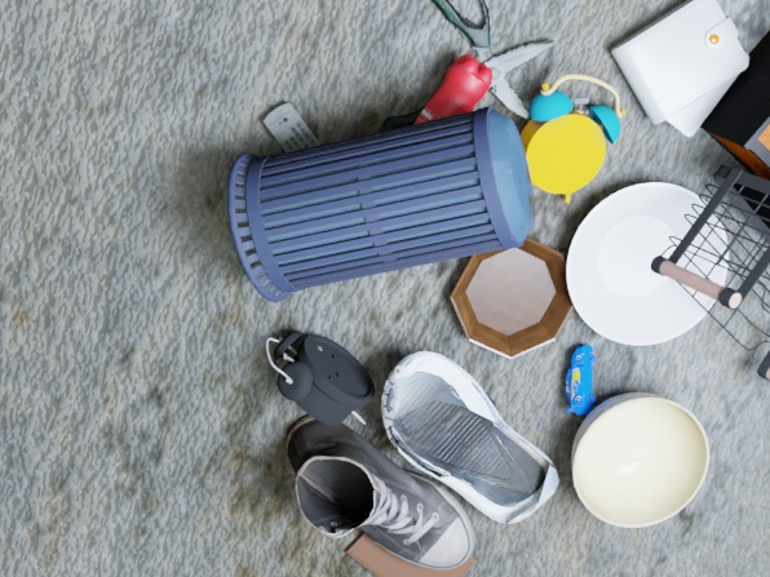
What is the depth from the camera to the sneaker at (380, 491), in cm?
120.8
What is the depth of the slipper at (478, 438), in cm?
124.2
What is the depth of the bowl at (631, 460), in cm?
127.9
